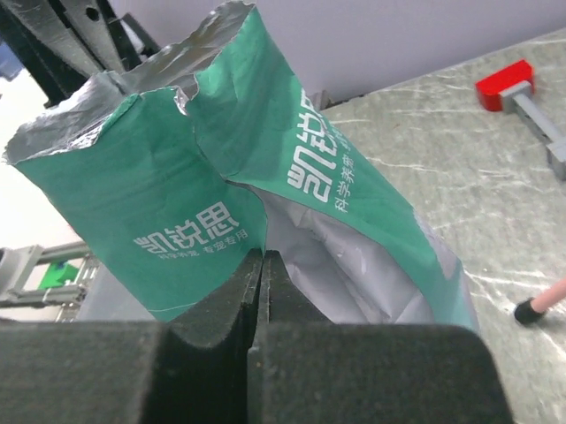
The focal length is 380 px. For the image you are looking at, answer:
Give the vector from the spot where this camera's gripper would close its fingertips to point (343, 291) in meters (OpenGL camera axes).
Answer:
(0.033, -0.016, -0.015)

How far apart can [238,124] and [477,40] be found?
2.011ft

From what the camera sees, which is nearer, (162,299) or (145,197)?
(145,197)

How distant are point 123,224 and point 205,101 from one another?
0.053 metres

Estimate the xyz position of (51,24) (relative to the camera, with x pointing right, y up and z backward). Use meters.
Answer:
(-0.139, 0.113, -0.226)

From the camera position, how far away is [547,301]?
0.329m

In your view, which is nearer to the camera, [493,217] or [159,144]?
[159,144]

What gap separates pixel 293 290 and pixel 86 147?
0.246ft

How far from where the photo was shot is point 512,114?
1.629 feet

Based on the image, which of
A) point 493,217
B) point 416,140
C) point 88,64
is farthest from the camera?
point 416,140

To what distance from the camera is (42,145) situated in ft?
0.403

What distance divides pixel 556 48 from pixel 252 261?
23.34 inches

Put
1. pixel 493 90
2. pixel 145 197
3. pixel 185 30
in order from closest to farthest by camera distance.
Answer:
pixel 145 197
pixel 493 90
pixel 185 30

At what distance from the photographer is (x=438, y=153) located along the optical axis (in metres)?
0.525

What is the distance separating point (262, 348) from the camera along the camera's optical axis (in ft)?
0.106

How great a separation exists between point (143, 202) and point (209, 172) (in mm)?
24

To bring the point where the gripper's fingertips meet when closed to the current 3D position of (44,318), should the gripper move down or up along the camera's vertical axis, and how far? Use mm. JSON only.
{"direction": "down", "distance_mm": 218}

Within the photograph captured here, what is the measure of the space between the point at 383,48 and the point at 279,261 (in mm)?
605

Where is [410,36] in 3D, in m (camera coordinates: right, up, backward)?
(0.204, 0.280, -0.610)

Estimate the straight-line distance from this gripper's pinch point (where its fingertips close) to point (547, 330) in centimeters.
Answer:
33.6

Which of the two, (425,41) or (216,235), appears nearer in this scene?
(216,235)

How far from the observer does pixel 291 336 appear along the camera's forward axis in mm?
33

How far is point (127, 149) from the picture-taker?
11.5cm

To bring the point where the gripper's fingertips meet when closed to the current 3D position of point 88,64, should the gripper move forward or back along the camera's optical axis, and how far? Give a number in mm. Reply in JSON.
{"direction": "forward", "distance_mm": 82}

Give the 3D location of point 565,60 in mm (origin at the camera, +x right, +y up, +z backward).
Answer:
(368, 198, -498)

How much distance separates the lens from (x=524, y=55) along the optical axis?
53.7 cm

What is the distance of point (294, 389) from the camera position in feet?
0.098
